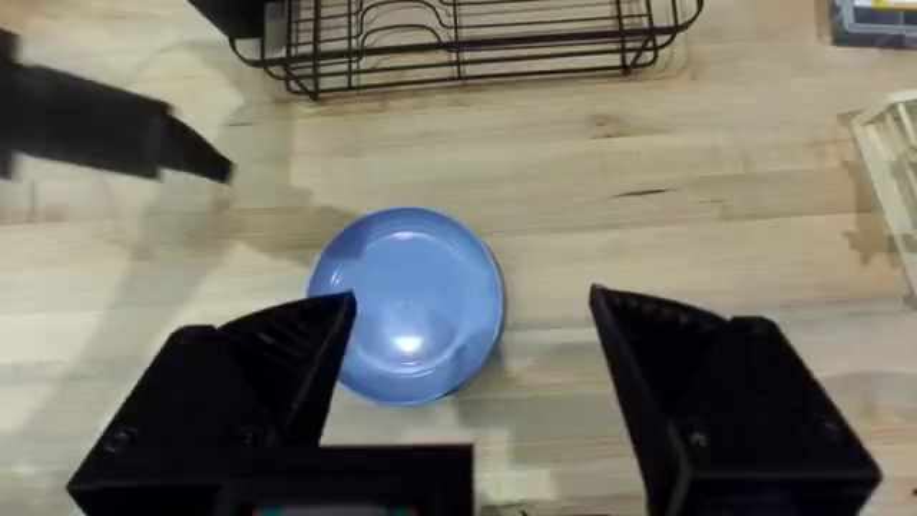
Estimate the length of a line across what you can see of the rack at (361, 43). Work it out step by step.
Real size ~ 44.4 cm
Edges: (232, 50), (662, 50)
Size in pixels = 662 - 232 = 430 px
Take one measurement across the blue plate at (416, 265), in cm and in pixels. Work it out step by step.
Real size ~ 17.6 cm
Edges: (375, 212), (446, 393)
Size in pixels = sqrt((446 - 375)**2 + (393 - 212)**2) = 194 px
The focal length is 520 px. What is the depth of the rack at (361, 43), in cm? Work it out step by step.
Distance = focal length * real size / size in pixels = 520 * 44.4 / 430 = 53.7 cm
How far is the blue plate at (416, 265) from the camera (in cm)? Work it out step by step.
Distance = focal length * real size / size in pixels = 520 * 17.6 / 194 = 47.2 cm
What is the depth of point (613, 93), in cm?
52.3
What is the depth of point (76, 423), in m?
0.486
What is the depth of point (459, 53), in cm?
54.0
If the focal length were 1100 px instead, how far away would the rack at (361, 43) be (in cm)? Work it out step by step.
Distance = focal length * real size / size in pixels = 1100 * 44.4 / 430 = 113.6 cm
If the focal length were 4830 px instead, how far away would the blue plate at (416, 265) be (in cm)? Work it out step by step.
Distance = focal length * real size / size in pixels = 4830 * 17.6 / 194 = 438.2 cm
